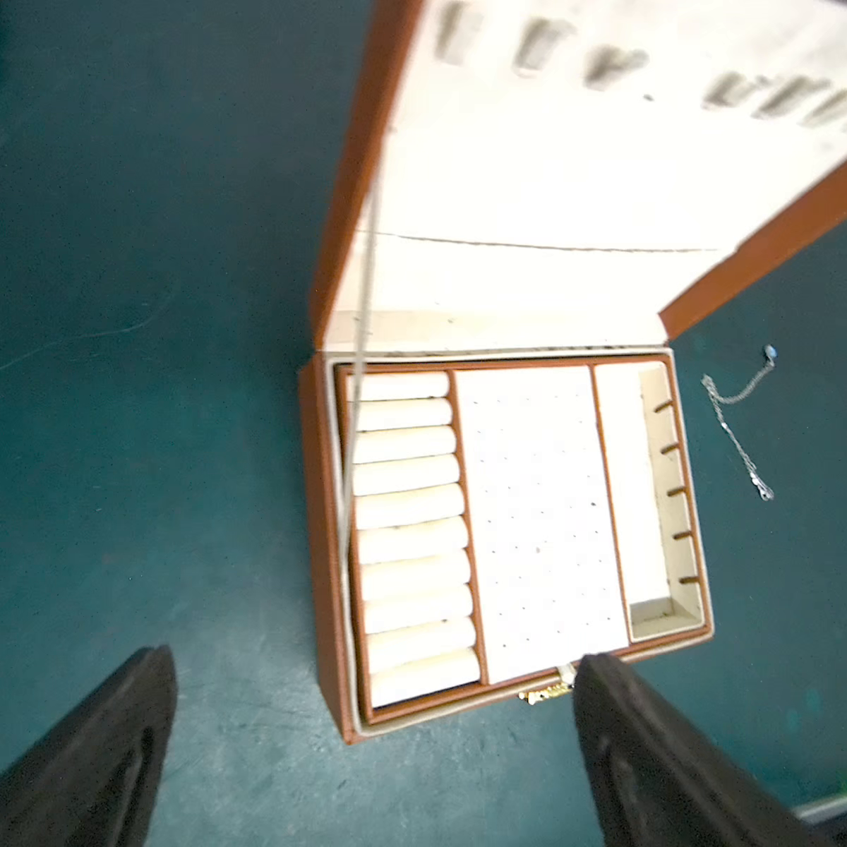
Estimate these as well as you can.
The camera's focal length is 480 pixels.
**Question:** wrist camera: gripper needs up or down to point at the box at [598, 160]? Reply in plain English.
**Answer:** The gripper, to aim squarely at the box at [598, 160], must move in the image up.

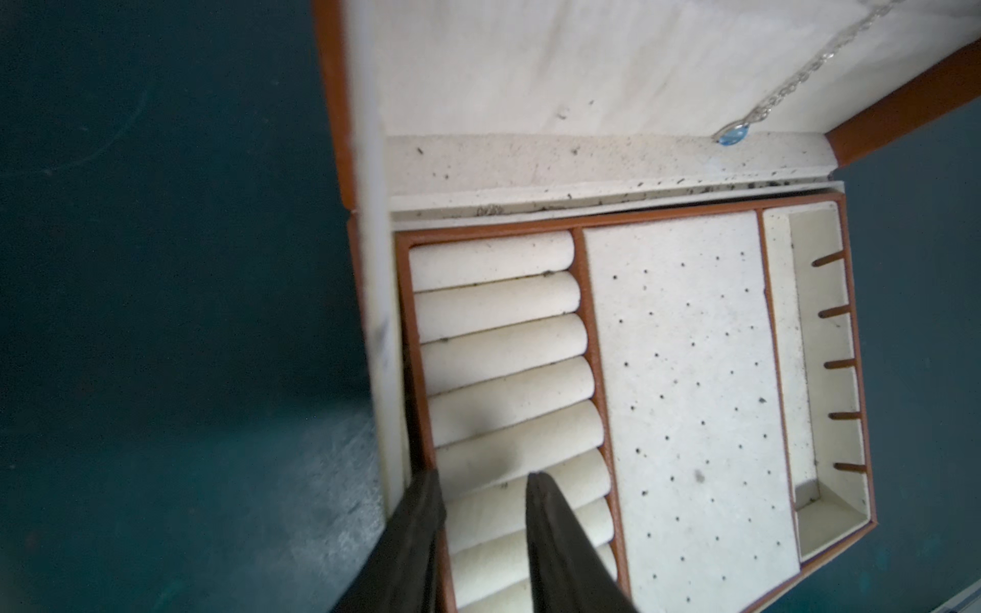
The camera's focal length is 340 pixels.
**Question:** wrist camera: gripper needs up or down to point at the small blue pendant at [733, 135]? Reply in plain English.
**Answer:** The gripper, to aim squarely at the small blue pendant at [733, 135], must move in the image up.

